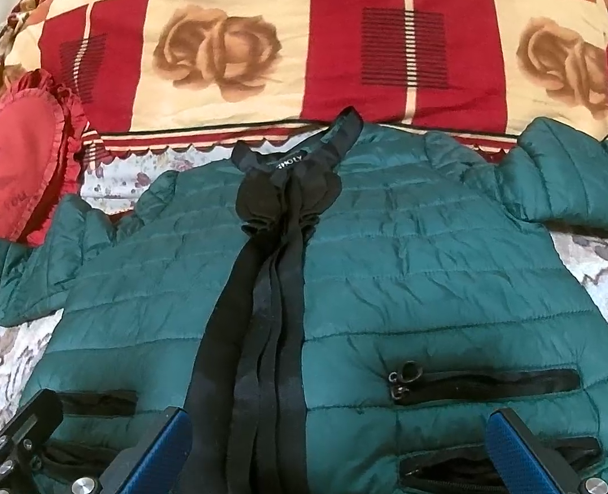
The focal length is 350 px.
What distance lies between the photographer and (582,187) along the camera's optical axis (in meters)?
0.238

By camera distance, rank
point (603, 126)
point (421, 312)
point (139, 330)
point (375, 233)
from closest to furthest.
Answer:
1. point (421, 312)
2. point (139, 330)
3. point (375, 233)
4. point (603, 126)

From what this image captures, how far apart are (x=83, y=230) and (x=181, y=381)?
0.929 feet

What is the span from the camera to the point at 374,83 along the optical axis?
424 mm

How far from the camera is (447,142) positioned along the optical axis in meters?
0.386

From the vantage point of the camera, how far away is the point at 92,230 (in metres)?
0.360

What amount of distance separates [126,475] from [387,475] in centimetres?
11.4

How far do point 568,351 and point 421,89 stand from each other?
0.380m

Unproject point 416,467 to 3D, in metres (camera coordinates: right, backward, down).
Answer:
(0.050, -0.127, 0.097)

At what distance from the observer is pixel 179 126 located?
0.470 meters

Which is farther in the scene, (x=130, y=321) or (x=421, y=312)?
(x=130, y=321)

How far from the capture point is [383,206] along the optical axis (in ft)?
1.003

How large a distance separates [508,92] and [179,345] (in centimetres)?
49.1

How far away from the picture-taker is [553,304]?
174 mm

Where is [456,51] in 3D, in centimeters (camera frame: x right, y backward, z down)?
(19.9, -40.0, -28.4)

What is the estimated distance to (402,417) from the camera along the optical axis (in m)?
0.147

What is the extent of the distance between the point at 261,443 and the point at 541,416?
14.3 centimetres

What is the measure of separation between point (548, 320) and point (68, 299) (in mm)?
406

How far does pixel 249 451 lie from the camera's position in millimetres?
147

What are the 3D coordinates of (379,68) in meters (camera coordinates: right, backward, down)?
(0.094, -0.421, -0.245)

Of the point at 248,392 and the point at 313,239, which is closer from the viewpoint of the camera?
the point at 248,392

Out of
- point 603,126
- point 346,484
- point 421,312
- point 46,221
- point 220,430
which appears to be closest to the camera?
point 346,484
